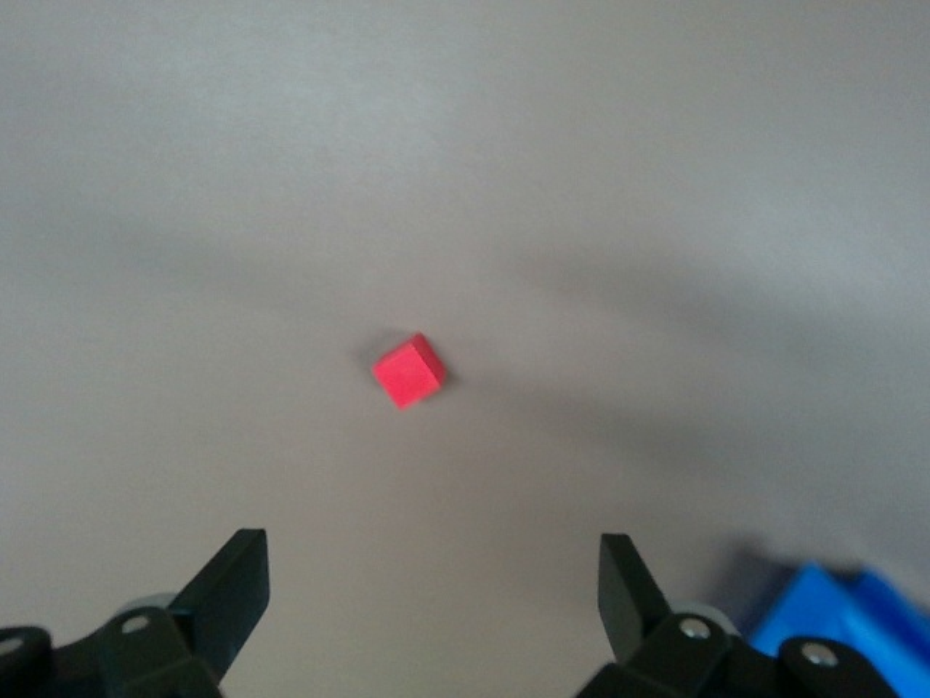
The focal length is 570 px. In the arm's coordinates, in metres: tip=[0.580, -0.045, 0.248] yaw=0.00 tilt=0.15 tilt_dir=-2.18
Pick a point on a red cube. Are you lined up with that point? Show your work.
Red cube: pixel (409, 371)
Where the gripper would land: (484, 369)
Error right in the image ~ -0.048 m
Error up in the image ~ 0.006 m
Image right, in the arm's axes = (cos(yaw), sin(yaw)) = (cos(0.00), sin(0.00)) = (1.000, 0.000)
Image up, in the arm's axes = (-sin(yaw), cos(yaw)) = (0.000, 1.000)
Move = error right * image right + error up * image up = -0.048 * (1.000, 0.000) + 0.006 * (0.000, 1.000) = (-0.048, 0.006) m
Target = tip + move = (0.580, -0.045) + (-0.048, 0.006) = (0.532, -0.039) m
Length of the move = sqrt((-0.048)**2 + 0.006**2) = 0.048 m
Lined up (within 0.02 m)? 0.048 >= 0.02, so no
